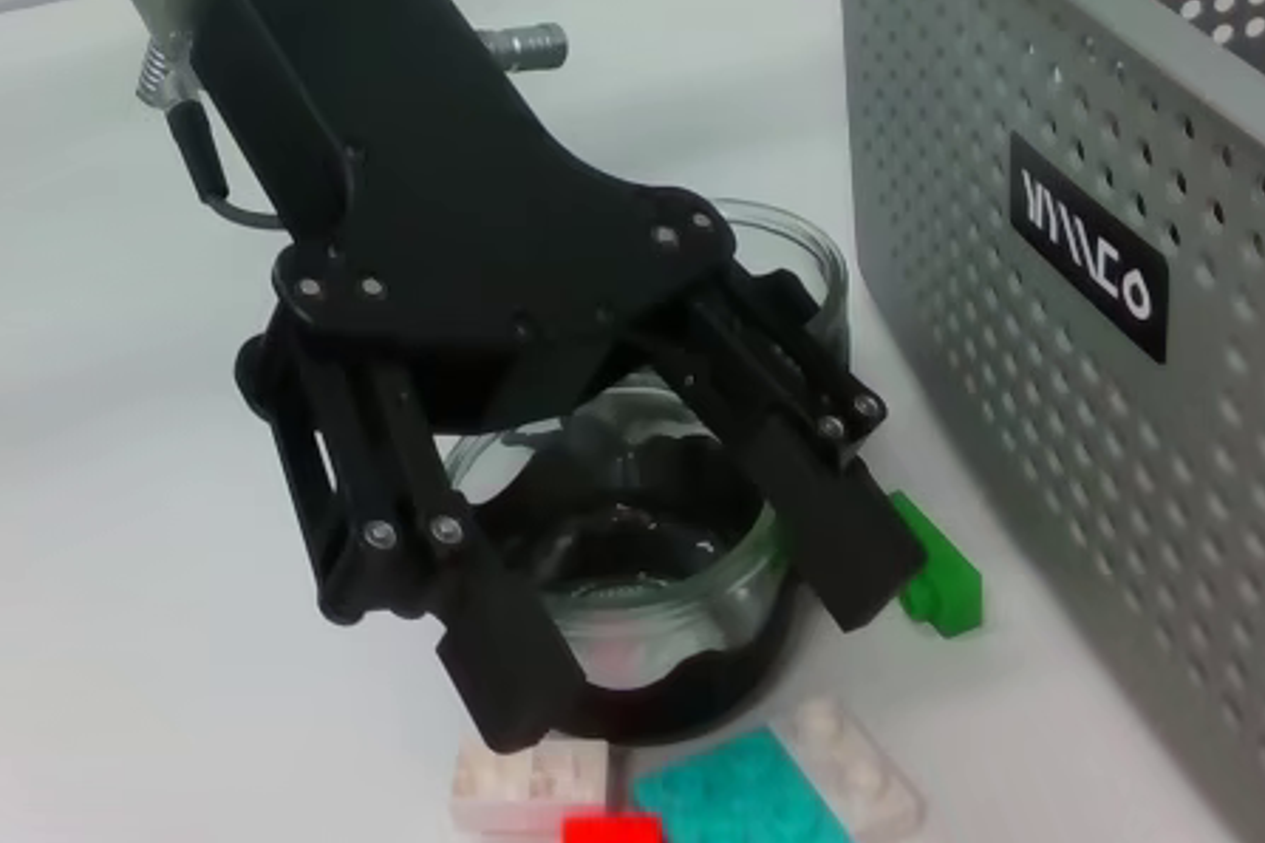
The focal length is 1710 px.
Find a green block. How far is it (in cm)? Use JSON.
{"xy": [940, 598], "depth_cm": 36.8}
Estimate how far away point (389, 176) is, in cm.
31.4
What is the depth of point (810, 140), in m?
0.548
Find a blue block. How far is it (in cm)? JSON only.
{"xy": [740, 790], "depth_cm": 33.8}
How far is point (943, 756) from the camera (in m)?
0.345
